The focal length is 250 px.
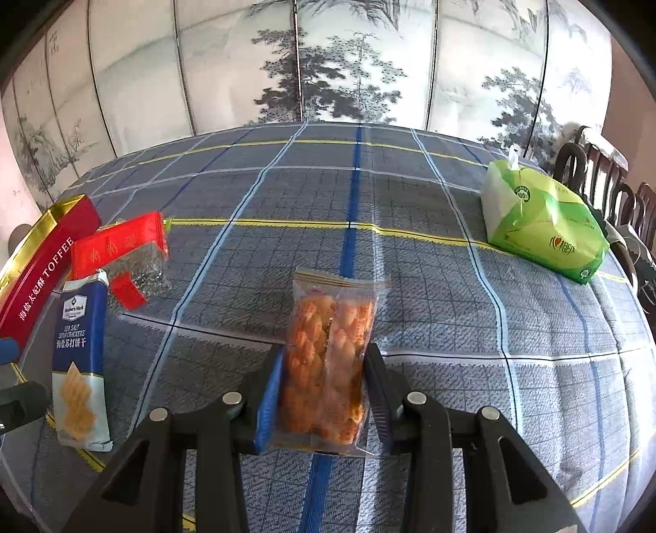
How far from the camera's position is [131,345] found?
5.12 inches

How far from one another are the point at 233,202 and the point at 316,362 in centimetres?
18.8

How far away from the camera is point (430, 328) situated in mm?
133

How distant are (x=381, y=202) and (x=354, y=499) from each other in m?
0.224

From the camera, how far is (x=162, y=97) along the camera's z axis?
69.1 centimetres

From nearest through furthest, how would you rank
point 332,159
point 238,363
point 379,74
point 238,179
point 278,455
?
point 278,455 < point 238,363 < point 238,179 < point 332,159 < point 379,74

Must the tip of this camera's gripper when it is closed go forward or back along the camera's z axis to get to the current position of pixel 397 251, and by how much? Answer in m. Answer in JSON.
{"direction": "forward", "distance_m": 0.049}

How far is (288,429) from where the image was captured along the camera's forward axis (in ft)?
0.311

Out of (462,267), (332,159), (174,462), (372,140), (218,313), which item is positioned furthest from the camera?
(372,140)

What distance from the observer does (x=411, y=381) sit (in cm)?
11.5

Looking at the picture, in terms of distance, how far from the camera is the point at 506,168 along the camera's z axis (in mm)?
166

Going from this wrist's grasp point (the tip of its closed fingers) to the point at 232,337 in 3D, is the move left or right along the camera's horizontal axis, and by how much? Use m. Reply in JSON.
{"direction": "left", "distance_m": 0.053}

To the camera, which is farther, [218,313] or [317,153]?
[317,153]

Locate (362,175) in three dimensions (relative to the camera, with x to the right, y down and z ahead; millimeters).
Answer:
(44, -119, 259)

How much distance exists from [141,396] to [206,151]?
0.398 meters

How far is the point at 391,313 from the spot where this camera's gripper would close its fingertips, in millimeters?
45

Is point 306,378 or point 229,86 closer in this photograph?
point 306,378

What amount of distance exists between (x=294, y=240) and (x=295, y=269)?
0.030 metres

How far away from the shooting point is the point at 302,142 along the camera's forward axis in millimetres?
342

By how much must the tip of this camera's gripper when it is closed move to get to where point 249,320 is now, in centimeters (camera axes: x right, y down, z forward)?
(-4.4, -1.5, 1.4)

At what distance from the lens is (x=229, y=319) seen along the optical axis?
0.144 metres

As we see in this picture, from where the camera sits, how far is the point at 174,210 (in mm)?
231

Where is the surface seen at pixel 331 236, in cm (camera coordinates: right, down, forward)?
(0.6, -3.6, 19.0)

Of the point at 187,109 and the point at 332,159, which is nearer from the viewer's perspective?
the point at 332,159

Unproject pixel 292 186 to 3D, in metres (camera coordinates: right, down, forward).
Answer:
(-0.032, -0.099, 0.244)

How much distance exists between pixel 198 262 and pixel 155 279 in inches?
1.54
